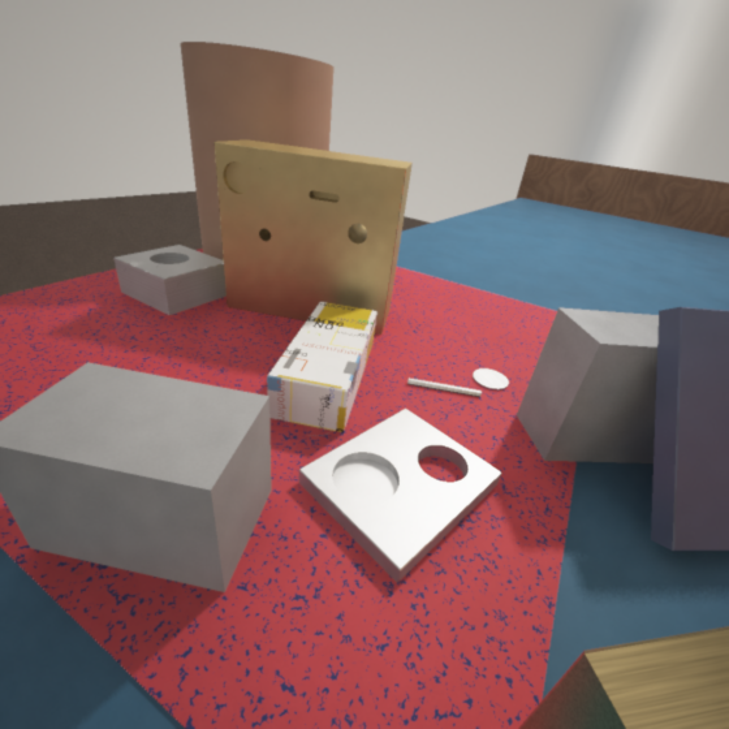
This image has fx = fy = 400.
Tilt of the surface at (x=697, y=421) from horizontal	57 degrees
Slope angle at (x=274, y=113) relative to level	90 degrees
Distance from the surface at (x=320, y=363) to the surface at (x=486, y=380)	12.1 cm
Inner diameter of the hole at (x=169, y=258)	3.0 cm
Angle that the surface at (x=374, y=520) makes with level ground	0 degrees
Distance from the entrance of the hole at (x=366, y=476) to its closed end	0.5 cm
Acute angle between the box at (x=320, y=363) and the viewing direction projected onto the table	6 degrees
